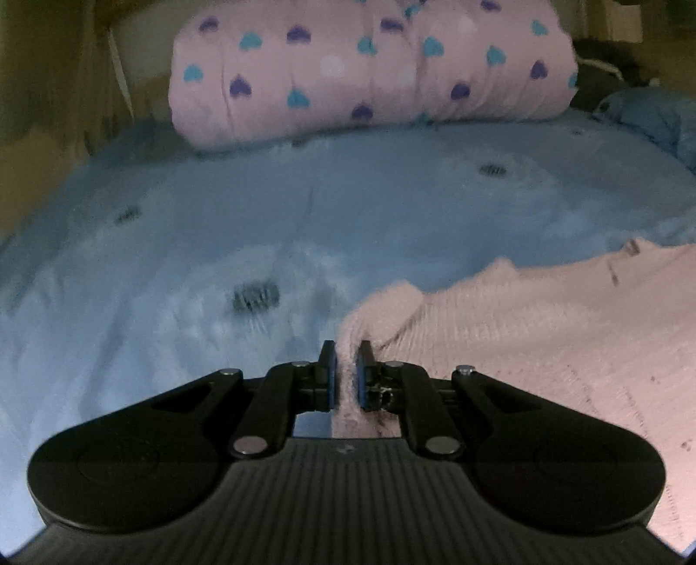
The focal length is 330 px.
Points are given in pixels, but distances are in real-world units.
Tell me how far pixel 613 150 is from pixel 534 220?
40.0 cm

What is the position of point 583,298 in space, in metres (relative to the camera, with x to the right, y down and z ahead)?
(0.173, 0.019, 0.192)

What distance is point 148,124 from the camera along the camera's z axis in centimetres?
102.4

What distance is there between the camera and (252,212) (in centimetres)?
38.8

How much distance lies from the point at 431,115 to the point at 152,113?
109.7 cm

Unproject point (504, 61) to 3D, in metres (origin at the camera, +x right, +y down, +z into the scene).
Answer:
(0.289, -0.390, 0.456)

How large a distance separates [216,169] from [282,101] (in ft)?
0.575

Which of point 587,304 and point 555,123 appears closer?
point 587,304

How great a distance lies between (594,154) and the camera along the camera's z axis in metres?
0.433

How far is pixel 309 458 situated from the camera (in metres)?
0.057

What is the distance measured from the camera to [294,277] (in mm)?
275

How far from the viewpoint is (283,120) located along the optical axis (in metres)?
0.540

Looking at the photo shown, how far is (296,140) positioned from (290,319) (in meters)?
0.462

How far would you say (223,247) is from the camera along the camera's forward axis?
0.333 metres

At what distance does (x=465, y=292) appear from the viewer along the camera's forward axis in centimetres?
21.1

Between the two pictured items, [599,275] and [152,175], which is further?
[152,175]

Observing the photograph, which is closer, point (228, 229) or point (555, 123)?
point (228, 229)

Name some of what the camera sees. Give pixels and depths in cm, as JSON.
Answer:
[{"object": "small pale pink knitted garment", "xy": [543, 321], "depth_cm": 18.2}, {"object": "blue bed cover", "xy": [304, 217], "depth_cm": 35.9}]
